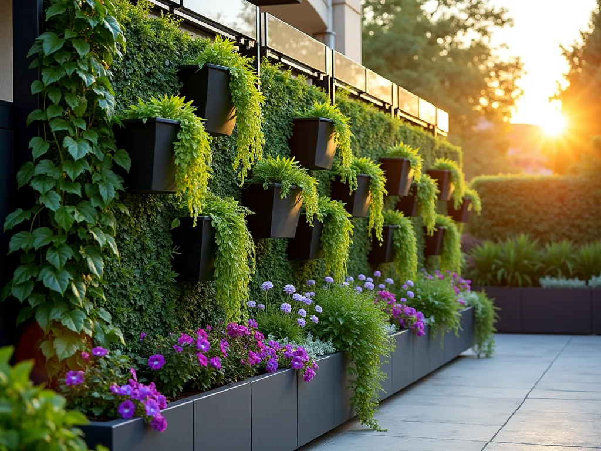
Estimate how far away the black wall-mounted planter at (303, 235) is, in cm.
603.9
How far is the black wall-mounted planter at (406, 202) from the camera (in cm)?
858.6
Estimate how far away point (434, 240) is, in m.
9.45
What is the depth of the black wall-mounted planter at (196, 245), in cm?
451.6
